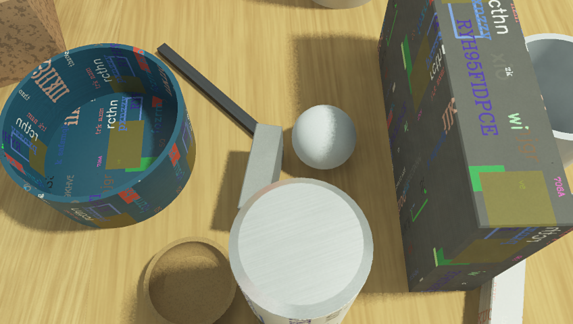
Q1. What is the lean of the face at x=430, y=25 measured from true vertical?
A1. about 0 degrees

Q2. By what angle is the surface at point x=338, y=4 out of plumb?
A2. about 9 degrees

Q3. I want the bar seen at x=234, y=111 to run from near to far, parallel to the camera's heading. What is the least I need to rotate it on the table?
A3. about 43 degrees

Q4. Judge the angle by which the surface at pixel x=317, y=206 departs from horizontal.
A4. about 0 degrees

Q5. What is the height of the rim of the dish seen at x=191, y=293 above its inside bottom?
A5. about 0.4 inches

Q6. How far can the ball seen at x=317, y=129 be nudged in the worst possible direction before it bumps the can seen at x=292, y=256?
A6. about 2.3 inches

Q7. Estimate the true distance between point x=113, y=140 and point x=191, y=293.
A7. about 4.9 inches

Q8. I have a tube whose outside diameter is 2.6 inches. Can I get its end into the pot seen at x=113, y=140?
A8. yes

